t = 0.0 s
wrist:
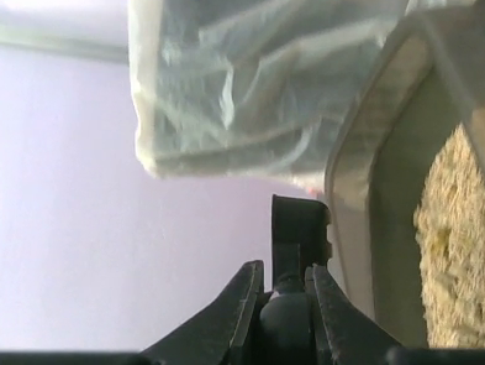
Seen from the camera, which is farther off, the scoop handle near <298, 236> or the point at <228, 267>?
point at <228, 267>
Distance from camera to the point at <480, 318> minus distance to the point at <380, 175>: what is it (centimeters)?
-13.2
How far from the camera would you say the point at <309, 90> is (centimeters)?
44.5
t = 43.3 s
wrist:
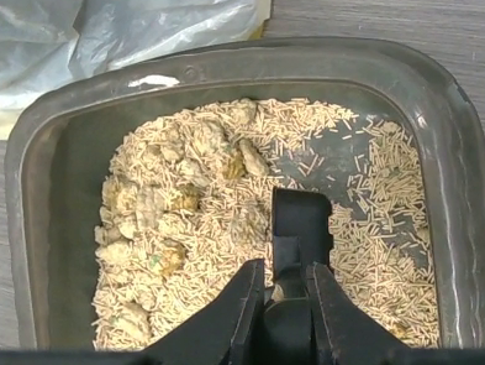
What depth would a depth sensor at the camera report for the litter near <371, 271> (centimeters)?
29.5
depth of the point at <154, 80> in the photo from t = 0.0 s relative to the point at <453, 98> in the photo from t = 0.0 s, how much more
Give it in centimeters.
19.3
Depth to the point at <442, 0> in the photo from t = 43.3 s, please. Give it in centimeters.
29.6
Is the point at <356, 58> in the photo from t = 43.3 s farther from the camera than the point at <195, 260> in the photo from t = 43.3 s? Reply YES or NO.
NO
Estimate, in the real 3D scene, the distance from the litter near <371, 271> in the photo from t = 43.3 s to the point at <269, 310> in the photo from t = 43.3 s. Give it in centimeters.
20.4
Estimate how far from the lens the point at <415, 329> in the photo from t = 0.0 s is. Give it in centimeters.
39.8
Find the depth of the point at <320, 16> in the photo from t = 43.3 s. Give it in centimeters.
32.1
